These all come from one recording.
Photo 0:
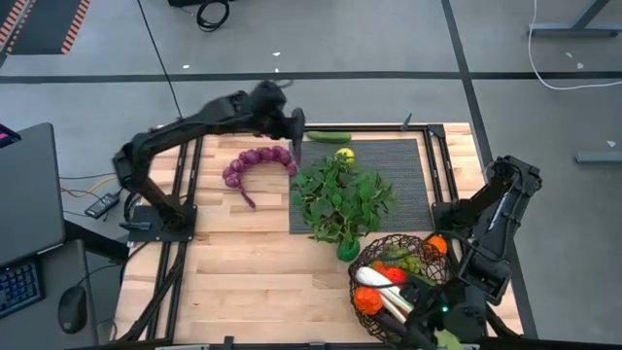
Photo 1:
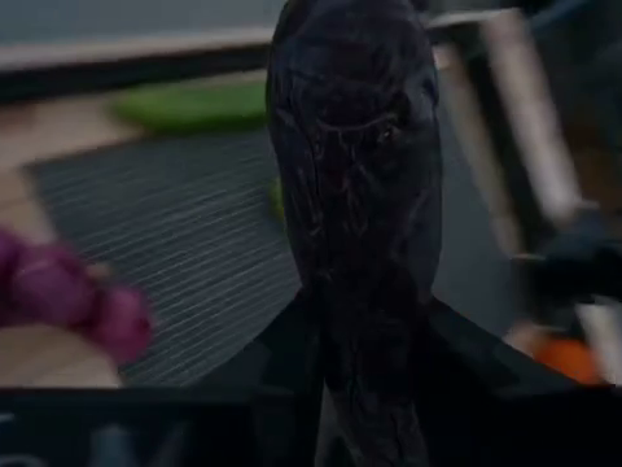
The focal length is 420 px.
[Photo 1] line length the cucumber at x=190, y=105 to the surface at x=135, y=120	0.044 m
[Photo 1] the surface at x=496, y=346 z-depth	0.071 m
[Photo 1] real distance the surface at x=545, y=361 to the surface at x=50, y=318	0.557 m
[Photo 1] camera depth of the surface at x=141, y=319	0.275 m
